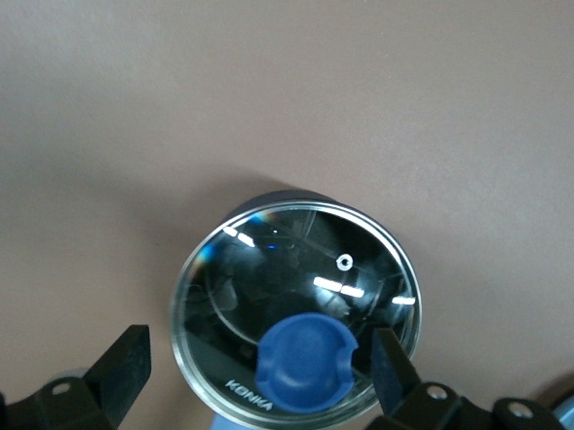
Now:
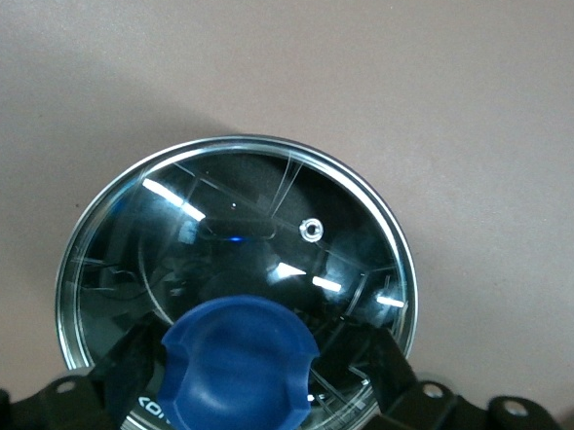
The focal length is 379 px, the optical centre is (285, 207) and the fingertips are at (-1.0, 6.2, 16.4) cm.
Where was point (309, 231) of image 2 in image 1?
[343, 263]
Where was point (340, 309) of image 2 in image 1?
[363, 311]
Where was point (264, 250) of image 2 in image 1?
[313, 277]
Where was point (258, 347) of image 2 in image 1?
[318, 345]
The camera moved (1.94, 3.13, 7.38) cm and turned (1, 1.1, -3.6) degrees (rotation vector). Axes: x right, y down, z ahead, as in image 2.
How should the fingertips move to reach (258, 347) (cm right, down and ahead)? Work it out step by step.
In image 1: (318, 345)
Lens distortion: small
With the camera's turn undone = (318, 345) rotated by (-1, -1.1, 3.6) degrees = (302, 354)
Disparity in x = 302 - 258 = 44 px
Pixels from centre = 302 - 285 = 17 px
Depth = (focal length * move right - pixels from centre * move ahead) / disparity = (379 * 1.94 - 17 * 7.38) / 44 = (735.26 - 125.46) / 44 = 609.8 / 44 = 13.9 cm
Right of the camera = (x - centre x) * depth / focal length = (258 - 285) * 13.9 / 379 = -1.0 cm
Down from the camera = (y - centre y) * depth / focal length = (347 - 207) * 13.9 / 379 = 5.1 cm
Offset = (right, down, depth) - fingertips = (-1.0, 5.1, 13.9) - (-1.0, 6.2, 16.4) = (0.0, -1.1, -2.5) cm
Between the fingers? maybe
